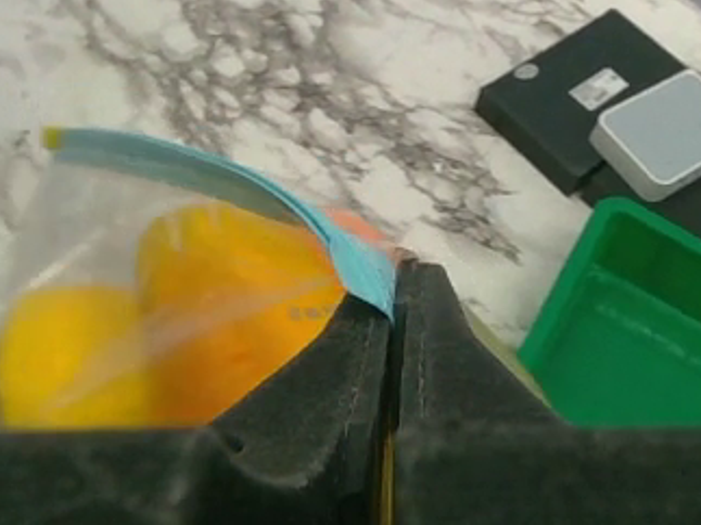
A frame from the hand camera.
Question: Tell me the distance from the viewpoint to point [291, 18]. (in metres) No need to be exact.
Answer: 0.66 metres

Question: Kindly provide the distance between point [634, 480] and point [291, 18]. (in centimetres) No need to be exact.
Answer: 66 centimetres

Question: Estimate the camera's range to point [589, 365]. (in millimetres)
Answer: 529 millimetres

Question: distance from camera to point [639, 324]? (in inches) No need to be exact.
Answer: 21 inches

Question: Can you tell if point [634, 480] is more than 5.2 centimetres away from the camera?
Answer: no

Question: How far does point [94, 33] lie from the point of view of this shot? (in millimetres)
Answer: 633 millimetres

